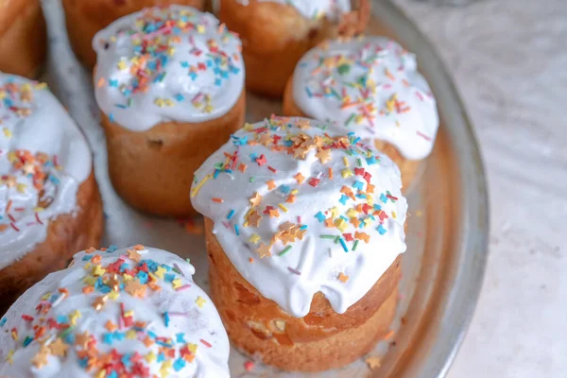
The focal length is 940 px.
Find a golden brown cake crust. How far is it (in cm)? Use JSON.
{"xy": [298, 332], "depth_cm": 36.1}
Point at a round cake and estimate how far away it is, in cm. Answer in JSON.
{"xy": [302, 242], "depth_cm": 33.7}
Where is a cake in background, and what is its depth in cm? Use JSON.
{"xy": [166, 102], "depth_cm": 38.3}
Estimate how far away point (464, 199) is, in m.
0.43
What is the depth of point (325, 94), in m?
0.41
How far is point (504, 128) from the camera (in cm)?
51.1
